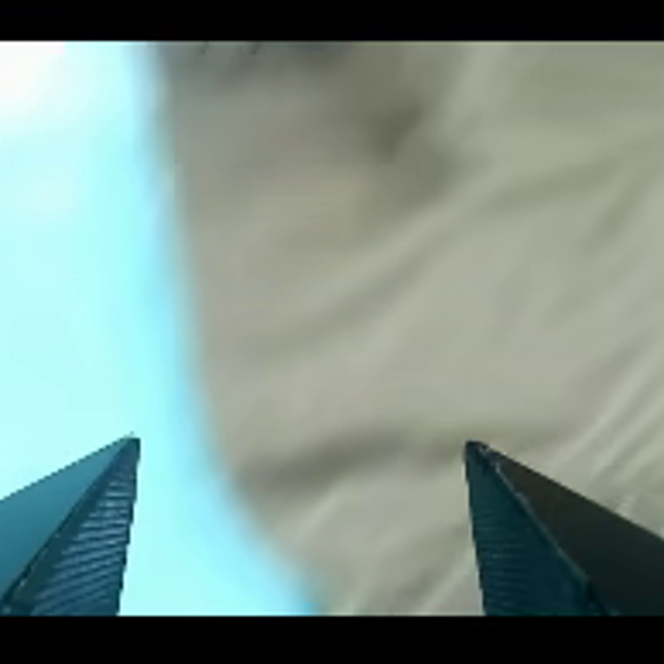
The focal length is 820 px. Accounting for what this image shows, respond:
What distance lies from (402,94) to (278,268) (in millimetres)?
58

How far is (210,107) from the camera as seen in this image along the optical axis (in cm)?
20.1

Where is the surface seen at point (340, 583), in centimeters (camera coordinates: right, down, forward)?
(0.3, 9.9, 32.4)

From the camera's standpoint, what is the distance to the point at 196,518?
27.5cm

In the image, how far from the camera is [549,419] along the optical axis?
1.022 feet

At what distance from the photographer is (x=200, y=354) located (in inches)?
9.39

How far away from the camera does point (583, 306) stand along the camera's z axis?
28.4 centimetres

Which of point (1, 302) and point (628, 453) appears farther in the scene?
point (628, 453)

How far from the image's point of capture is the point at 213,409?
252 mm

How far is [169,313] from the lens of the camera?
22.7cm

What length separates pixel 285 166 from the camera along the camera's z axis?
216mm

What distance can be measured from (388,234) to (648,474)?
0.624ft

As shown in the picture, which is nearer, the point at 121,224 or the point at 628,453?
the point at 121,224

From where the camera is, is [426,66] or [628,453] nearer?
[426,66]

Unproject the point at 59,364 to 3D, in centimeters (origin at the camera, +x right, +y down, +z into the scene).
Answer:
(-7.5, 0.9, 22.4)

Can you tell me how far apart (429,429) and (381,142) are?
112mm

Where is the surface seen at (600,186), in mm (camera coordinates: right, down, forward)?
(84, -45, 258)

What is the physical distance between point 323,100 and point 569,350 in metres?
0.137

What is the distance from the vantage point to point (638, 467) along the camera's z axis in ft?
1.153

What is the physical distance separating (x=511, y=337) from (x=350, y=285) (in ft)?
0.221

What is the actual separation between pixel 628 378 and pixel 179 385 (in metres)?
0.173
